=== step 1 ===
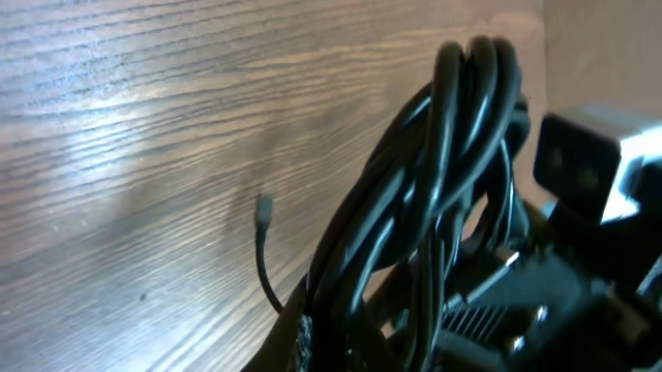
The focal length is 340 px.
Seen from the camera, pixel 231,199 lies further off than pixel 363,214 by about 17.3 centimeters.
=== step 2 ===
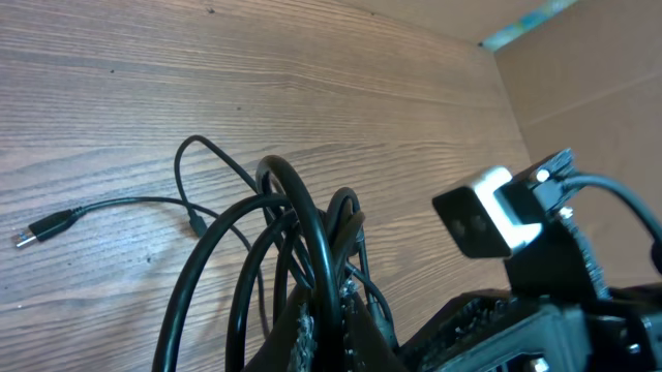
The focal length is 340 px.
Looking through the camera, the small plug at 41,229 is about 26.4 centimeters away.
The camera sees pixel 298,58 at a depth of 47.5 centimeters.
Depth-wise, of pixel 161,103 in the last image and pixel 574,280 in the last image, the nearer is pixel 574,280 in the last image.
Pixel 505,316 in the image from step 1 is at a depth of 14.0 centimeters.
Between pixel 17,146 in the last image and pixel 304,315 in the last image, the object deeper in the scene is pixel 17,146 in the last image.
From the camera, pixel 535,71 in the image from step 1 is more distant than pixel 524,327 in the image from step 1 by 52.6 centimeters.
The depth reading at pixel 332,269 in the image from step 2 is 8.5 centimeters.
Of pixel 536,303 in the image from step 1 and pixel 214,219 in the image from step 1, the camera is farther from pixel 214,219 in the image from step 1.
